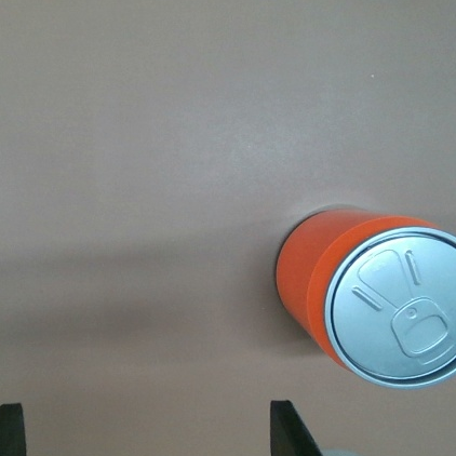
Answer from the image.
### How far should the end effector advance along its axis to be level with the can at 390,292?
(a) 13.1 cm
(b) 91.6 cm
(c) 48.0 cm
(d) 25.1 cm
d

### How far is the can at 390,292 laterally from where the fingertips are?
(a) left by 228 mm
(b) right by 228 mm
b

